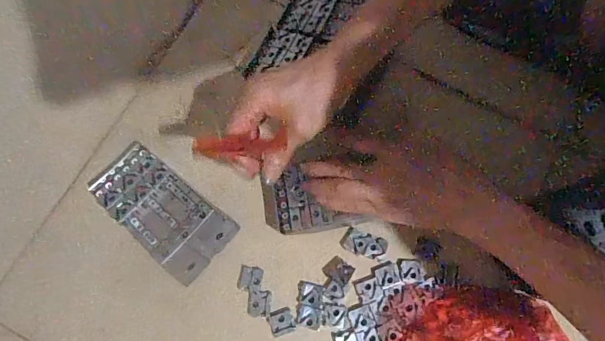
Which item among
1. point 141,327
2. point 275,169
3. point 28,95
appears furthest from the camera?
point 28,95

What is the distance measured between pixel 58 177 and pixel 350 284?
36.8cm

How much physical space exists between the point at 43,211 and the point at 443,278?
467mm

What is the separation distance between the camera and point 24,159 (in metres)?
0.505

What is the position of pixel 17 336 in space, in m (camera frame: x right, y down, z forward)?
(-0.306, 0.178, 0.445)

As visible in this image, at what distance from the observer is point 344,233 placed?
1.576ft

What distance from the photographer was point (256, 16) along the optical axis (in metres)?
0.559

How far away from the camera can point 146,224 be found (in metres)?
0.430

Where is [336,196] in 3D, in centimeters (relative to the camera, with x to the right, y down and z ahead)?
(3.4, 2.7, 42.6)

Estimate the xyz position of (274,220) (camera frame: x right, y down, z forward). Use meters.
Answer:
(-0.033, 0.058, 0.486)

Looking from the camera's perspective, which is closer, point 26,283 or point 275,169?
point 275,169

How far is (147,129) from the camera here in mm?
507

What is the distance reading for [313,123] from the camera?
359 millimetres

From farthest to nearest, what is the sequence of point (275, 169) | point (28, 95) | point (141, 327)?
point (28, 95)
point (141, 327)
point (275, 169)

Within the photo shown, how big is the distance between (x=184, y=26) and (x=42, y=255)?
0.330 m

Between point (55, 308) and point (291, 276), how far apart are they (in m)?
0.258

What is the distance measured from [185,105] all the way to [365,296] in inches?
12.46

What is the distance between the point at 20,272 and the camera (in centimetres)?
46.5

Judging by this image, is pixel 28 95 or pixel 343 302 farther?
pixel 28 95

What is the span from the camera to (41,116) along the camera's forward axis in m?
0.515

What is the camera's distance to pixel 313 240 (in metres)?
0.481

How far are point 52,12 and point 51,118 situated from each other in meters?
0.141
